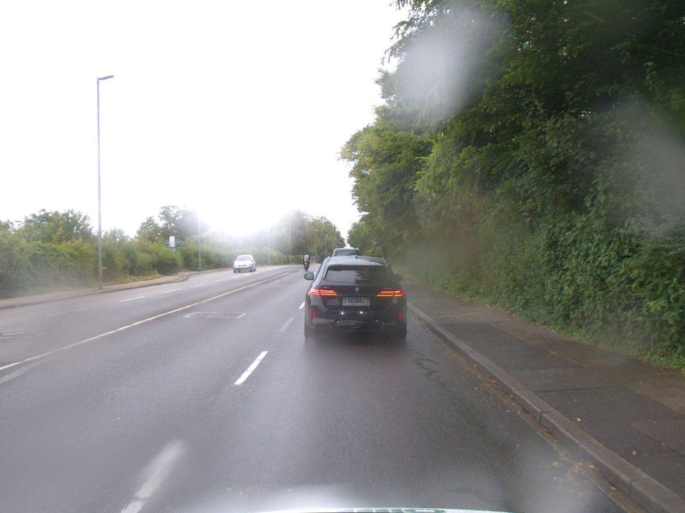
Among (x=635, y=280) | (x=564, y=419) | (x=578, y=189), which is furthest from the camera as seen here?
(x=578, y=189)

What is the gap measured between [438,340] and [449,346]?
0.82 ft

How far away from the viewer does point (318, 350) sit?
1159 centimetres

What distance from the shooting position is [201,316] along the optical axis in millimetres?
17146

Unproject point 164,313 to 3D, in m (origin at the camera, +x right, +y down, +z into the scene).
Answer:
(-4.61, 1.40, 17.99)

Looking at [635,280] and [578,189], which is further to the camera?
[578,189]

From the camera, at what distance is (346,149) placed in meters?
59.7

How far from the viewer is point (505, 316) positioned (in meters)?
15.9

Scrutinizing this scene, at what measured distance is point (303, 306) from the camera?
1163cm

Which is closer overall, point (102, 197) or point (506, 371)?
point (506, 371)

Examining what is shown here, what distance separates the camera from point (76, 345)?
38.3 ft

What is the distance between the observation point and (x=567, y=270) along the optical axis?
12.2 m

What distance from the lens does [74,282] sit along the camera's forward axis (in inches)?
1325

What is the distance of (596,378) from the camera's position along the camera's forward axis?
26.1 feet

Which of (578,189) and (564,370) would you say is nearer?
(564,370)

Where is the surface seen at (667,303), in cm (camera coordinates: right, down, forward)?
(414, 57, 873)

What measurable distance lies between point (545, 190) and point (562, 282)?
1701mm

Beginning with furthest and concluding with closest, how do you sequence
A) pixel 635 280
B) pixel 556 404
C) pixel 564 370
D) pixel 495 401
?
pixel 635 280 → pixel 564 370 → pixel 495 401 → pixel 556 404

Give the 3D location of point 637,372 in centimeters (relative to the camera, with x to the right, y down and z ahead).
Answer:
(361, 136, 841)

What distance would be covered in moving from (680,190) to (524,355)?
10.3 ft

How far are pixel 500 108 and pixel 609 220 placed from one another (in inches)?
143

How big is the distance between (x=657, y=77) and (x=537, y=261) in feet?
13.5

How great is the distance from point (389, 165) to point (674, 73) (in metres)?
20.0
